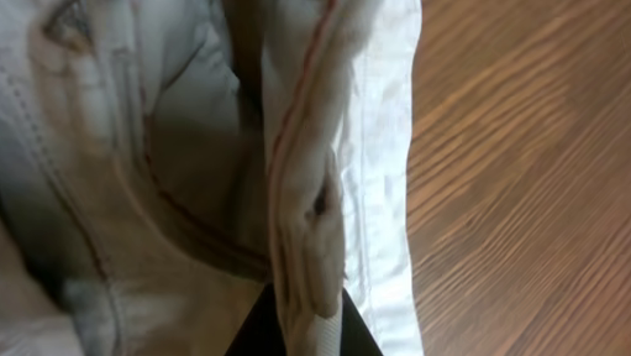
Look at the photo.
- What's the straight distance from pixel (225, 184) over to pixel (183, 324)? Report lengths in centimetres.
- roughly 7.0 cm
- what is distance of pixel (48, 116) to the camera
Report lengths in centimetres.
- roughly 16.6 cm
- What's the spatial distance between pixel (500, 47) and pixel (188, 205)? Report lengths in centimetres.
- roughly 20.1 cm
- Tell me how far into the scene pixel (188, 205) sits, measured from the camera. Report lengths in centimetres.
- roughly 19.1 cm
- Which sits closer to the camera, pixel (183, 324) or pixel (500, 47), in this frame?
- pixel (183, 324)
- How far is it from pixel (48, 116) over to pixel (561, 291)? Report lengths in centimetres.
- roughly 32.8 cm
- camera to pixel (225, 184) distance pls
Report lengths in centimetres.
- roughly 19.4 cm
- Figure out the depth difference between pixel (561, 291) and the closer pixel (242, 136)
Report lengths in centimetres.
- roughly 9.3 cm
